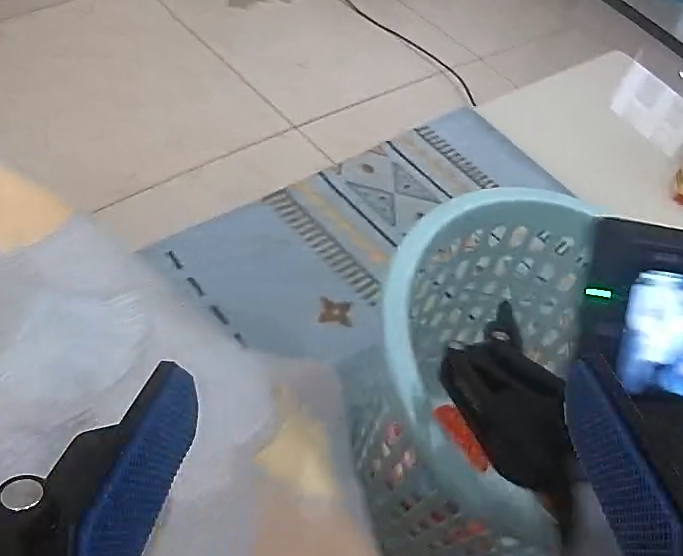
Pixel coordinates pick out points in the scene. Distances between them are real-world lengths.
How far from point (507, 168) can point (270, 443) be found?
75.6cm

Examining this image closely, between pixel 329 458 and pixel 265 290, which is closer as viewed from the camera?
pixel 329 458

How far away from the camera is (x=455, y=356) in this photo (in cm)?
27.0

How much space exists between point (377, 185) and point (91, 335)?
2.018ft

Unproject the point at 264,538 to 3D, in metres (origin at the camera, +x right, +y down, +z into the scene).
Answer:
(-0.023, 0.077, 0.169)

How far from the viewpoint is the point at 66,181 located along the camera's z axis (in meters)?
1.149

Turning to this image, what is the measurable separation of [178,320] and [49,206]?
72mm

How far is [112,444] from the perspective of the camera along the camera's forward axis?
0.090 m

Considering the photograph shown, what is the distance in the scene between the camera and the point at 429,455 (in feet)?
0.967

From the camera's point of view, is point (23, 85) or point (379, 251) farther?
point (23, 85)

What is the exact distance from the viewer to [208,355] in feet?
0.646

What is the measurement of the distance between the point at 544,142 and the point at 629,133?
23.8cm

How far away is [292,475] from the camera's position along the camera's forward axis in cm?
18.3

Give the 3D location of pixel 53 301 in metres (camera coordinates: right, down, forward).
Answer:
(-0.098, 0.010, 0.193)

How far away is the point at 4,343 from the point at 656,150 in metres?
1.117

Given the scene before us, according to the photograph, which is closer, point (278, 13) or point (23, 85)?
point (23, 85)

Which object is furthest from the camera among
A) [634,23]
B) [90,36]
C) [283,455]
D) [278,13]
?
[634,23]

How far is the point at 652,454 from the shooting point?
0.080 m

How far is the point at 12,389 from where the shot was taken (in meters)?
0.171

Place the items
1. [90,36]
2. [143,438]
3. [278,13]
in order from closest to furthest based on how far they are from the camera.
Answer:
[143,438]
[90,36]
[278,13]

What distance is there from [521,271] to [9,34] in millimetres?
1514

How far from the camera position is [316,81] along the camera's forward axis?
61.20 inches

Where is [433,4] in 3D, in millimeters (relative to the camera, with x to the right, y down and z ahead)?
(320, -966, 2010)
